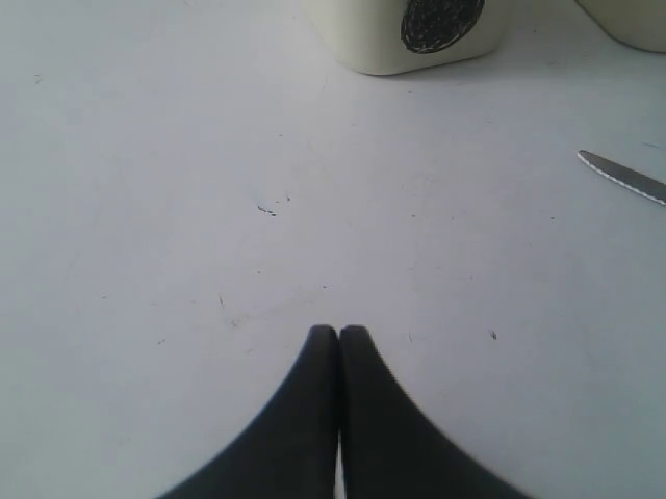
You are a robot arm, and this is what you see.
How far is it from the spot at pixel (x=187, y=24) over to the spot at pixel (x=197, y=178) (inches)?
Approx. 9.9 inches.
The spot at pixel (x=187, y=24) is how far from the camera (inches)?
Approx. 21.5 inches.
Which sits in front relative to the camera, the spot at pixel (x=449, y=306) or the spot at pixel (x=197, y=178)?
The spot at pixel (x=449, y=306).
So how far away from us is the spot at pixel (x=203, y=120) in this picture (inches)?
Approx. 16.9 inches.
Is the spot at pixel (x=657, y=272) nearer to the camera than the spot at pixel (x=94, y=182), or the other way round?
The spot at pixel (x=657, y=272).
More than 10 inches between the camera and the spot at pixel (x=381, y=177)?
Yep.
